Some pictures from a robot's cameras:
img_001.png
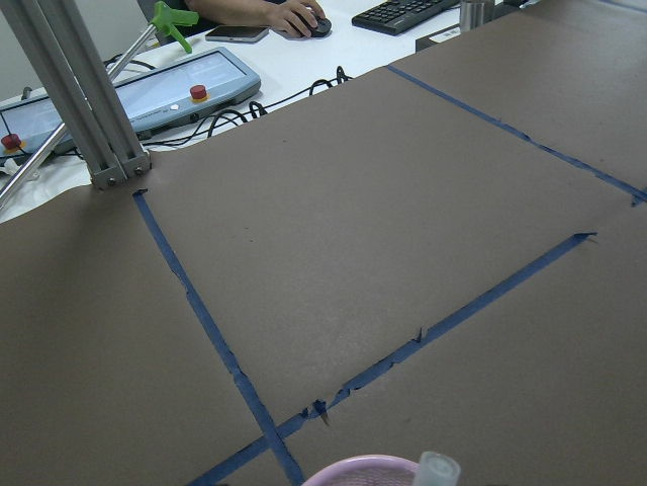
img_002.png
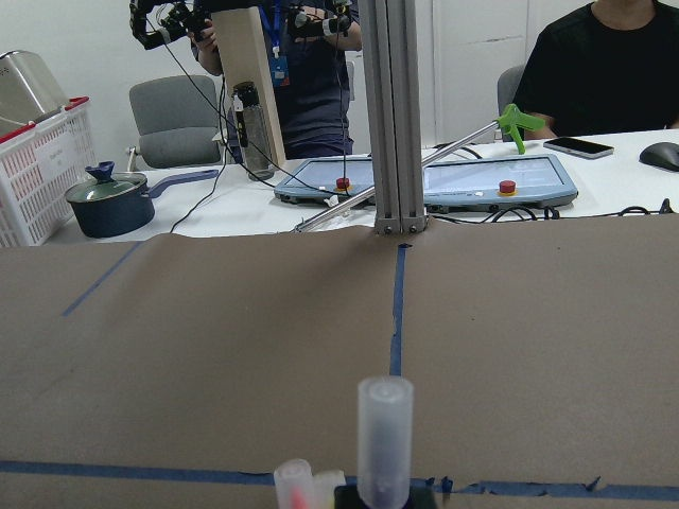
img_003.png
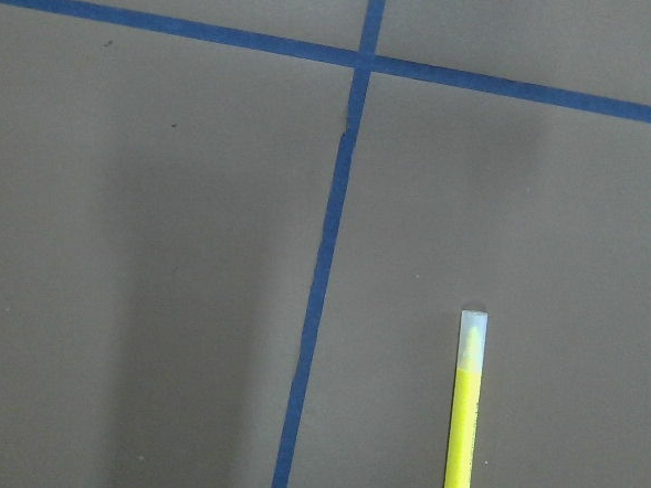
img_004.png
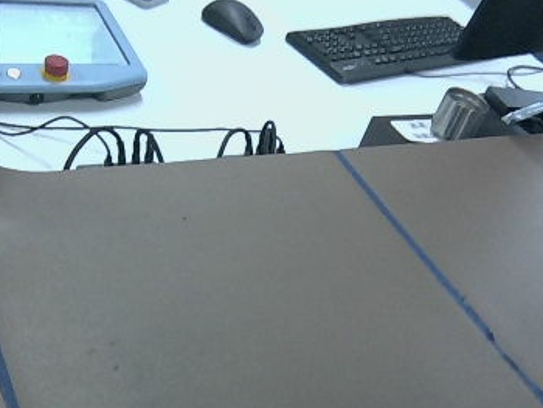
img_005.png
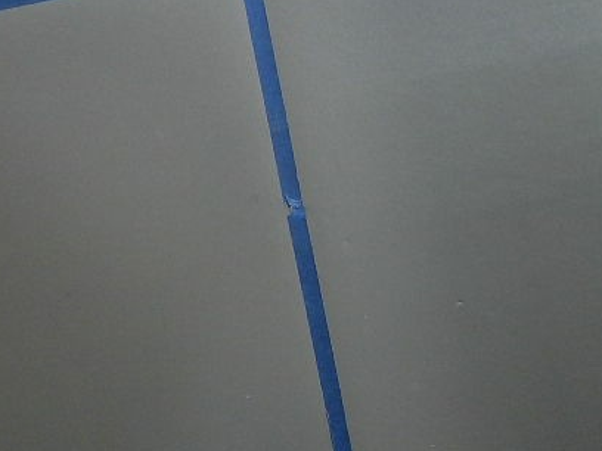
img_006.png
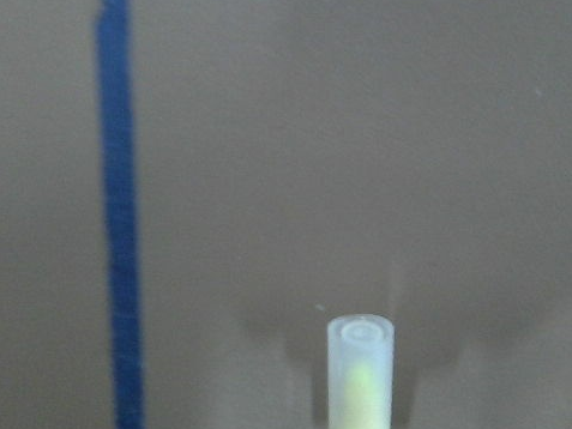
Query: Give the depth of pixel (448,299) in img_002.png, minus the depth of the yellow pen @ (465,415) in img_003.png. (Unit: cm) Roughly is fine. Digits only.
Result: 19
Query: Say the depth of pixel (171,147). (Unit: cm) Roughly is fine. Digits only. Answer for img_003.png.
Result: 32
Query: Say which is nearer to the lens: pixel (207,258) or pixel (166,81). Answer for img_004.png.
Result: pixel (207,258)
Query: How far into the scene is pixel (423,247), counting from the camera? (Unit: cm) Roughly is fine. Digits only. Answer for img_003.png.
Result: 32
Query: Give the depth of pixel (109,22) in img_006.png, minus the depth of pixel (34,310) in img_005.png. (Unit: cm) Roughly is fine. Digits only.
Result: -22
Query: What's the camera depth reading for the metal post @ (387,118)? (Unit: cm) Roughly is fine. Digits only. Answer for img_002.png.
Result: 58
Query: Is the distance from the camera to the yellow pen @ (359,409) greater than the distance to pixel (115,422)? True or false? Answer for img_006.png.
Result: False.
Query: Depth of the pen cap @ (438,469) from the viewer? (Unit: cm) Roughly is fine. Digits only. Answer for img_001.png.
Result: 19
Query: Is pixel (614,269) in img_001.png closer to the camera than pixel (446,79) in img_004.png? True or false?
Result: True.
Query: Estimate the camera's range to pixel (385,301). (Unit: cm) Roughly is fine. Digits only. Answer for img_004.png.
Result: 67
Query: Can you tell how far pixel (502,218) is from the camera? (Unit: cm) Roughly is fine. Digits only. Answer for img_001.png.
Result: 44
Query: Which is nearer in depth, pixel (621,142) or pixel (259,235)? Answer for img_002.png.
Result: pixel (259,235)
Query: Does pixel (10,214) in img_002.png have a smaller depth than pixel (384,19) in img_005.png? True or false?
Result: False.
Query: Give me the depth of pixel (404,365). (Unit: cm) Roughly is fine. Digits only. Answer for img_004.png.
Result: 61
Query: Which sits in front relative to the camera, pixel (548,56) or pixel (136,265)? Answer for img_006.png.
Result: pixel (548,56)
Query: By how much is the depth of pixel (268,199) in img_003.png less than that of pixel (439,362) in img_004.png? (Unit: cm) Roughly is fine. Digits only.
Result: 30
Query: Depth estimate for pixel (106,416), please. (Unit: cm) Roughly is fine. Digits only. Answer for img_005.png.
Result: 38
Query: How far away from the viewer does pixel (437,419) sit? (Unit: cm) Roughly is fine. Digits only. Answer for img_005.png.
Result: 39
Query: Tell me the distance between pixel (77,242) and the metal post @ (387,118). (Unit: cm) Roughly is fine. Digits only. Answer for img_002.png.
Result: 77
